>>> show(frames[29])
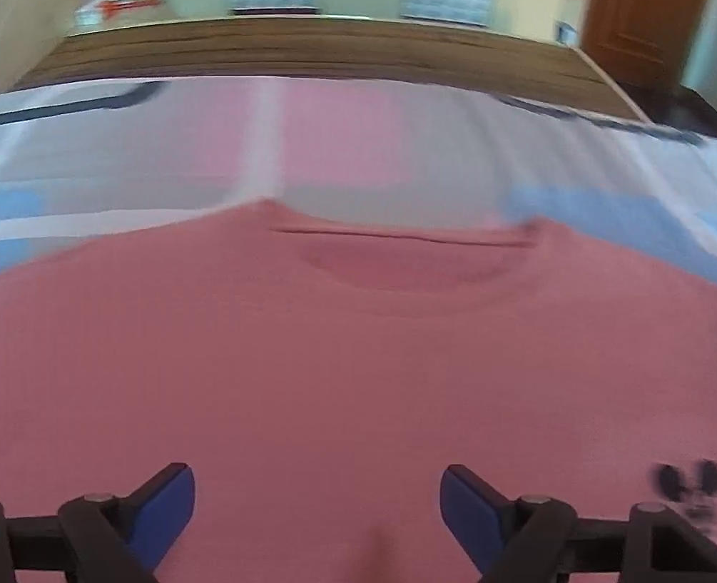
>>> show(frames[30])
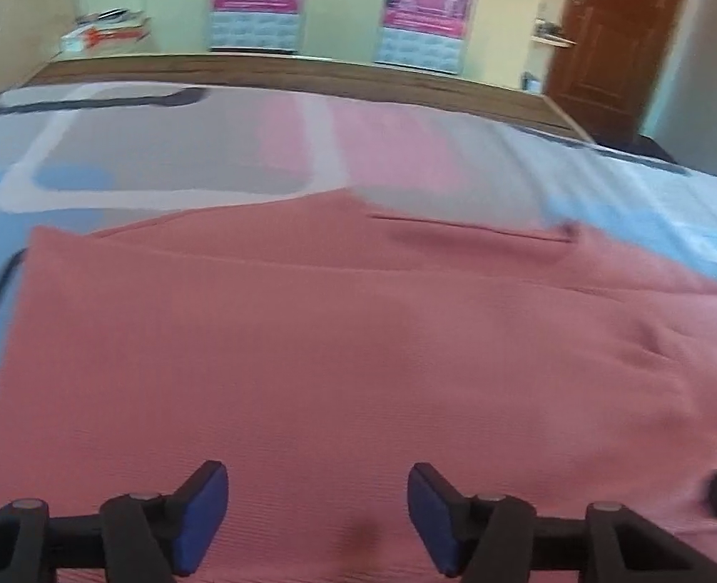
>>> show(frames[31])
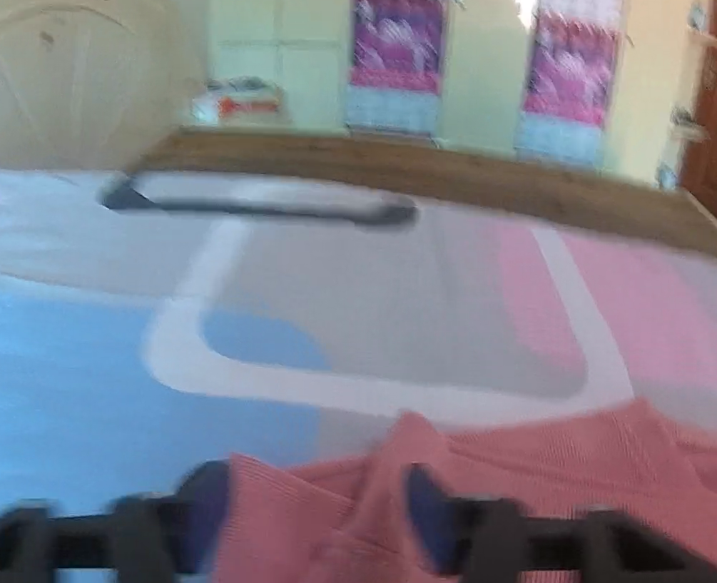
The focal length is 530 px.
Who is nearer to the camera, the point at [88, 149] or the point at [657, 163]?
point at [88, 149]
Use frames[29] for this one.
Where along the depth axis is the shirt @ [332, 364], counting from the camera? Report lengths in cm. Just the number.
21.8
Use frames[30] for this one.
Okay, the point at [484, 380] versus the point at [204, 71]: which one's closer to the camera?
point at [484, 380]
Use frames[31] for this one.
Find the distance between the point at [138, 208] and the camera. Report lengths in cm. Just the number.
39.1
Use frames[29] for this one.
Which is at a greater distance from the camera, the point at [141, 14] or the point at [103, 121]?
point at [141, 14]
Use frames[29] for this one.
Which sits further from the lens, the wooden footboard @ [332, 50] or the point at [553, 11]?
point at [553, 11]
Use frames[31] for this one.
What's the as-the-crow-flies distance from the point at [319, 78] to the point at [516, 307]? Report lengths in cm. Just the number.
209.2
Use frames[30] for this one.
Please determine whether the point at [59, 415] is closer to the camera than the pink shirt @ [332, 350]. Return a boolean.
True
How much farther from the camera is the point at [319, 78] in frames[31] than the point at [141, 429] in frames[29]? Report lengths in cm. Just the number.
199.7
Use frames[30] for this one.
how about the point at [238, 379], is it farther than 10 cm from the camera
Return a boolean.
True
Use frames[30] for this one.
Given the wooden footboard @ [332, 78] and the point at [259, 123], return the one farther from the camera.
wooden footboard @ [332, 78]
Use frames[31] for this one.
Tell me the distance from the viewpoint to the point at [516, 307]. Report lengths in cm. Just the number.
33.0
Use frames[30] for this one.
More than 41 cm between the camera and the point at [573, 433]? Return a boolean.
False
